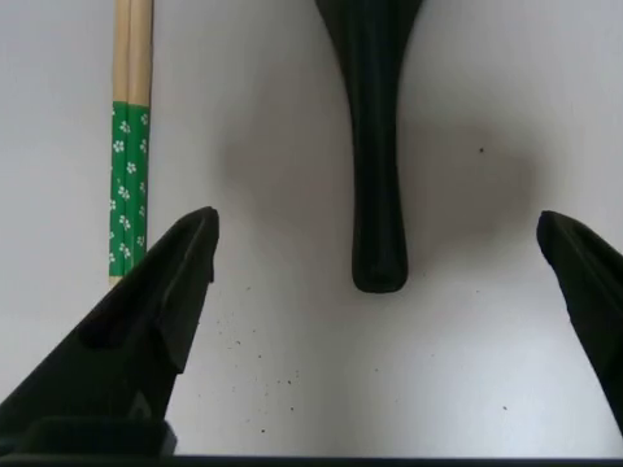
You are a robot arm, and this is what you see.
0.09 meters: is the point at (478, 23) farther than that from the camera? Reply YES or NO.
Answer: YES.
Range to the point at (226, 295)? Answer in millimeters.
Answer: Its depth is about 193 millimeters.
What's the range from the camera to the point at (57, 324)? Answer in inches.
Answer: Roughly 8.1 inches from the viewpoint.
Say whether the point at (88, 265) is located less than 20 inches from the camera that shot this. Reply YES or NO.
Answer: YES.
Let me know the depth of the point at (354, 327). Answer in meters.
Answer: About 0.186 meters.
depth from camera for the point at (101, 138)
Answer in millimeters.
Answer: Approximately 189 millimeters.
